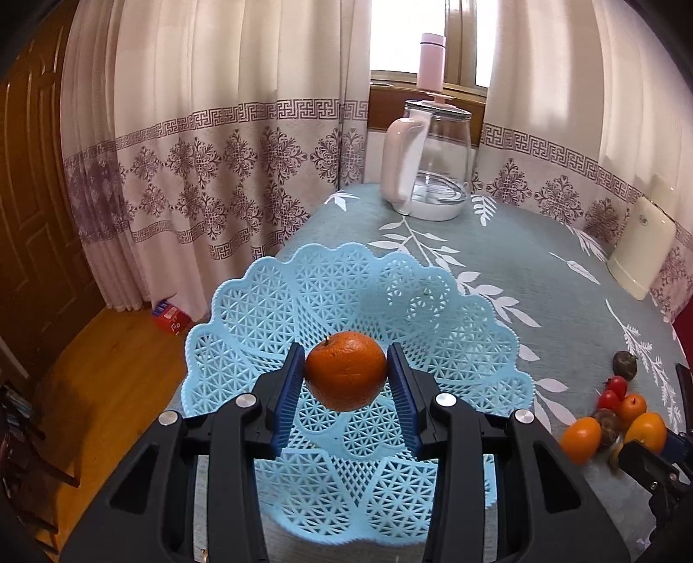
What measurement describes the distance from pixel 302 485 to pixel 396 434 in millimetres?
73

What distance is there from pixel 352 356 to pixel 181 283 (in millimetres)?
1160

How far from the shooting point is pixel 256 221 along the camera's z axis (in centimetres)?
69.4

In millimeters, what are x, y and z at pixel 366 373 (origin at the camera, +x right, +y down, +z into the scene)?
(9, 38, 108)

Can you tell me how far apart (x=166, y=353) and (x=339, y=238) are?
109.3 centimetres

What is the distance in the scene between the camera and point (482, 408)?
152mm

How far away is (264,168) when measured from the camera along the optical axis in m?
0.62

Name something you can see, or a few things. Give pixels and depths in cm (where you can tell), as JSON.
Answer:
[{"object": "pale-blue lattice plastic basket", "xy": [277, 312], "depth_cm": 20.0}, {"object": "stem nub", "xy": [327, 338]}]

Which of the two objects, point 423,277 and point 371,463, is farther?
point 423,277

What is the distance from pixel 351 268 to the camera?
230 millimetres

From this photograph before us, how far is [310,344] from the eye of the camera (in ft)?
0.69

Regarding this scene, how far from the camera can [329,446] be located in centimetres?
14.7

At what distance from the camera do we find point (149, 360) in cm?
93.8

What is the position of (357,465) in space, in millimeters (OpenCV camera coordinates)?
(9, 112, 138)

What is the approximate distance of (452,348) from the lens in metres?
0.20

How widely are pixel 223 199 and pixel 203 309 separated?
579mm

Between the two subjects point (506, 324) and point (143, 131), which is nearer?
point (506, 324)

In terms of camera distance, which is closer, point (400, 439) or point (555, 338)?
point (400, 439)
